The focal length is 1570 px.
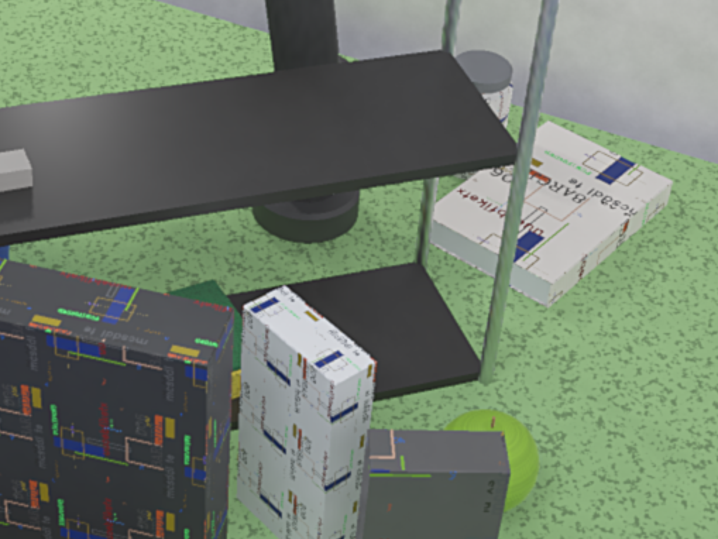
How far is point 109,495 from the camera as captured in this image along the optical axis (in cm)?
105.1

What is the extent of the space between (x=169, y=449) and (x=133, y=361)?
7.4 cm

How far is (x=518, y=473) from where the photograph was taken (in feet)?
3.85

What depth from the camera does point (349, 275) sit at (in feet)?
4.62

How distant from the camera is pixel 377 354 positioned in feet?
4.37

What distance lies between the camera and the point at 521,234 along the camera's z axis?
4.739ft

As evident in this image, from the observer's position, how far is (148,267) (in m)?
1.41

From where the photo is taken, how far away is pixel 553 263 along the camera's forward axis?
141.6 centimetres

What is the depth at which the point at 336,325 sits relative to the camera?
1357 mm

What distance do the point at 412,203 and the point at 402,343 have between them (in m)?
0.21

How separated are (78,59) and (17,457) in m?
0.71

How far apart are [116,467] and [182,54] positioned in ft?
2.47

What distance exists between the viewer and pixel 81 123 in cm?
116.9

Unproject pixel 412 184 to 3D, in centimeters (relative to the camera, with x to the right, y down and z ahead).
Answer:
(5.3, -8.4, 154.1)

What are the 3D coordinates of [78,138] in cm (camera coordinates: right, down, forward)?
(-20.7, -9.6, 115.4)

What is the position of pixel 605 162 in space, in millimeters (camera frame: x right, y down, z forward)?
(243, -105, 1543)
